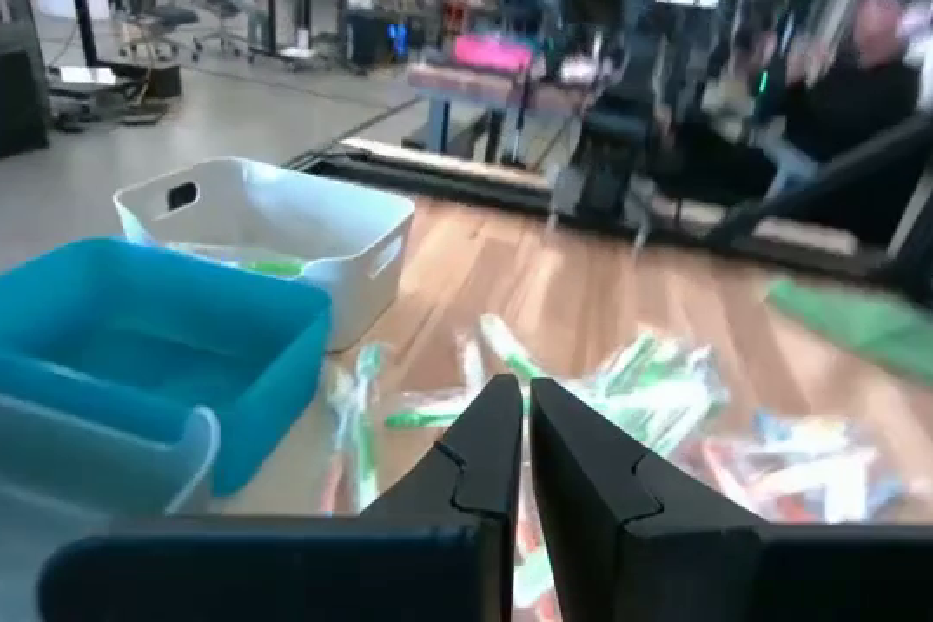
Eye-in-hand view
For the teal bin near <141, 318>, what's the left/right correction for the gripper?

Left: 255 mm

Approach-axis distance from fingertips to the teal bin near <141, 318>, please.

Approx. 288 mm

